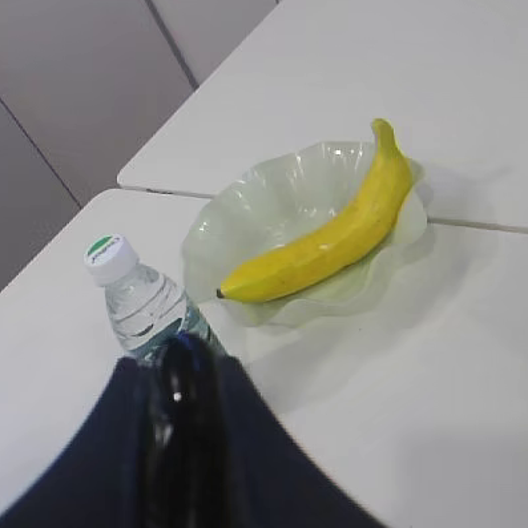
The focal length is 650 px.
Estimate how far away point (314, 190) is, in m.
0.63
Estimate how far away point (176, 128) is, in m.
0.94
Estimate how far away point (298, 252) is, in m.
0.55
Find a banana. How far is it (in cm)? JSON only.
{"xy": [338, 237], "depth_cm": 54.6}
